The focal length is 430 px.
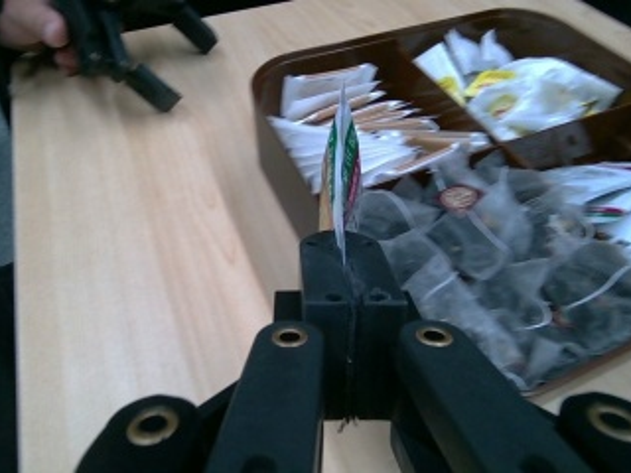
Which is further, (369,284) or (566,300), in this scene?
(566,300)

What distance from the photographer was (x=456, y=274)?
0.199m

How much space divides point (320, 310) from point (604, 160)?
327 millimetres

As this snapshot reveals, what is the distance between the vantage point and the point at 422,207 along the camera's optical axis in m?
0.225

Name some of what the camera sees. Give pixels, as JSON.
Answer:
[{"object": "thin packet", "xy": [342, 164]}]

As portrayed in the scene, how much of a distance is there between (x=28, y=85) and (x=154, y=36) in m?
0.129

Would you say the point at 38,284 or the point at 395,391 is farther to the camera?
the point at 38,284

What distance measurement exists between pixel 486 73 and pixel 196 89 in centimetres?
23.8

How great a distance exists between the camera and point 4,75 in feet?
1.195

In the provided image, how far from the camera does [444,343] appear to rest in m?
0.071

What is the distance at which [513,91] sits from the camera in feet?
0.955

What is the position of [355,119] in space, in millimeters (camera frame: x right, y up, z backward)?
(28, 81, -298)

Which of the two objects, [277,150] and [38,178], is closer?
[277,150]

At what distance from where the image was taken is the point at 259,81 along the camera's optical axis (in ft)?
0.908

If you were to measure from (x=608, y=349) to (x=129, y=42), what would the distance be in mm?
462

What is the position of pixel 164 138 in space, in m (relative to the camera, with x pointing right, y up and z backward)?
(-0.119, 0.077, -0.332)

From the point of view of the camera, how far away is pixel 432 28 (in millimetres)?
329

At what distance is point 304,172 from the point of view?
239 mm
